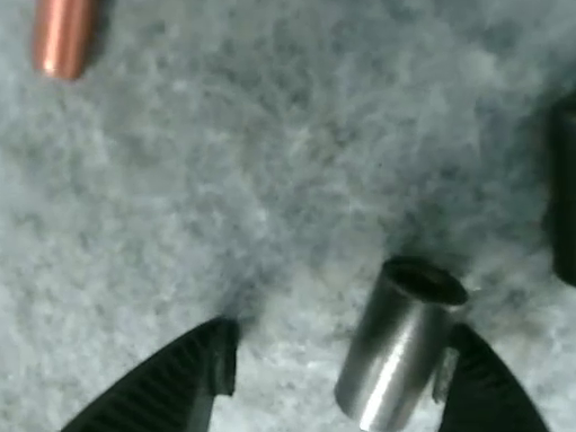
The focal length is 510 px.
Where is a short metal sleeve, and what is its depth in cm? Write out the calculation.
Pixel: (399, 343)
Edge pixels: (372, 429), (431, 264)
Span in pixels = √((431 − 372)² + (429 − 264)²) = 175 px
True span ≈ 3.5 cm
Depth = focal length × true span / span in pixels = 510 × 3.5 / 175 = 10.2 cm
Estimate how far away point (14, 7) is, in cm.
8.8
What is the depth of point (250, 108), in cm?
9.2
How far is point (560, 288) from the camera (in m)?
0.104
